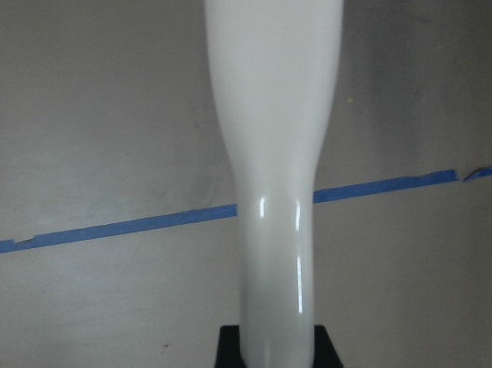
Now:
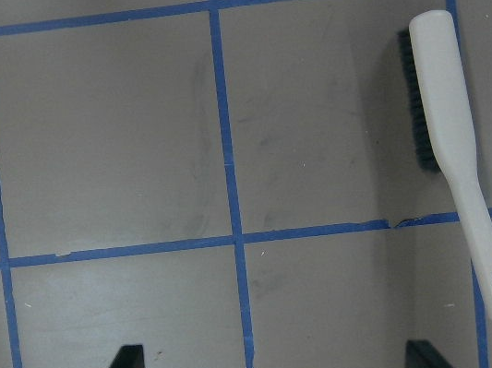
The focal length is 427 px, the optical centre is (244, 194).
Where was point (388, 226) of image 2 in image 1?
[455, 178]
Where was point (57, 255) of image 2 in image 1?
[16, 240]
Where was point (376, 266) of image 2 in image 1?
[437, 228]
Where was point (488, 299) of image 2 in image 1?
out of view
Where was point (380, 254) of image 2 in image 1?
[444, 213]
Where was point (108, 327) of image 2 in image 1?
[98, 323]
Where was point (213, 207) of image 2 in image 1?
[224, 166]
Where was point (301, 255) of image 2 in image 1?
[342, 222]
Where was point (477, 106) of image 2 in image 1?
out of view
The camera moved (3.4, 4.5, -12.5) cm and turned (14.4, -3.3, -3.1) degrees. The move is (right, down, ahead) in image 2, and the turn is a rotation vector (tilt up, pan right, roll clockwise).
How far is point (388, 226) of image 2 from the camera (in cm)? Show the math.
Match in image 1: (455, 178)
Lens distortion: small
With the camera's turn undone = (455, 178) rotated by (-14.4, 3.3, 3.1) degrees = (490, 301)
Disparity in x = 490 - 388 = 102 px
Pixels from centre = 490 - 244 = 246 px
Depth = (focal length · move right - pixels from centre · move ahead) / disparity = (427 · 3.4 - 246 · (-12.5)) / 102 = (1451.8 - (-3075)) / 102 = 4526.8 / 102 = 44.4 cm
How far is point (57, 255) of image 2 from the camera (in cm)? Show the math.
Match in image 1: (16, 240)
Lens distortion: small
With the camera's turn undone = (16, 240) rotated by (-14.4, 3.3, 3.1) degrees = (30, 338)
Disparity in y = 338 - 255 = 83 px
Pixels from centre = 338 - 194 = 144 px
Depth = (focal length · move down - pixels from centre · move ahead) / disparity = (427 · 4.5 - 144 · (-12.5)) / 83 = (1921.5 - (-1800)) / 83 = 3721.5 / 83 = 44.8 cm
